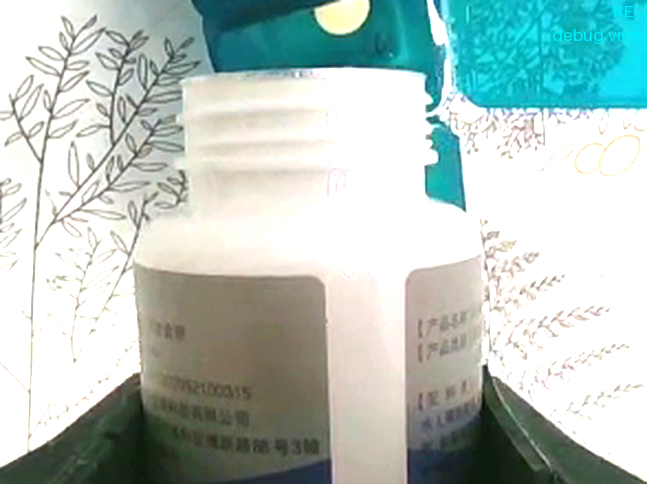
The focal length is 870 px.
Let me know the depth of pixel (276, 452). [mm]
107
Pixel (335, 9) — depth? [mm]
145
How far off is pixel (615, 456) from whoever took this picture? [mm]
270
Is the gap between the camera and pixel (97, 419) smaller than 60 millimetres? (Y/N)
N
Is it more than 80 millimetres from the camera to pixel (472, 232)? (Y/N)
Y
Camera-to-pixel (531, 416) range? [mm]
119
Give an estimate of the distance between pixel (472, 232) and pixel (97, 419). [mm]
57
